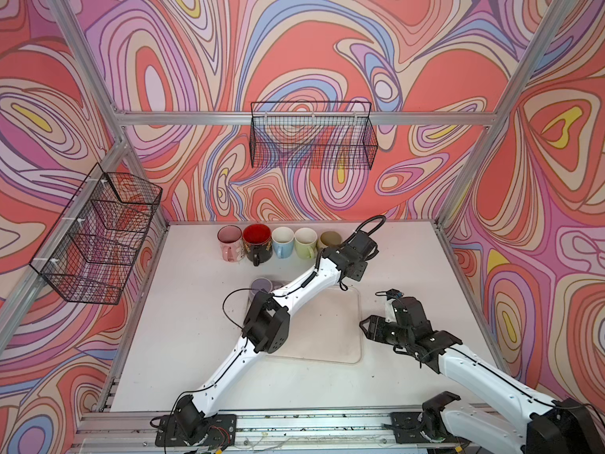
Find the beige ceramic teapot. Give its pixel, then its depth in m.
(324, 238), 1.092 m
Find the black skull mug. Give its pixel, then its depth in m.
(257, 242), 1.020 m
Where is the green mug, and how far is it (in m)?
(305, 243), 1.028 m
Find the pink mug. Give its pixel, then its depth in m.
(229, 238), 1.064 m
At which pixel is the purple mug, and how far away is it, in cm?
(260, 283), 94.0 cm
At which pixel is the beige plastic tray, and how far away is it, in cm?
(327, 328), 91.7 cm
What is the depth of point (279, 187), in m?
1.147
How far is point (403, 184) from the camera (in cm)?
114.0
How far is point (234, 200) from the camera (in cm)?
118.6
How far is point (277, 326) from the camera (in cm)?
60.4
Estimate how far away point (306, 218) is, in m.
1.263
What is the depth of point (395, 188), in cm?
115.5
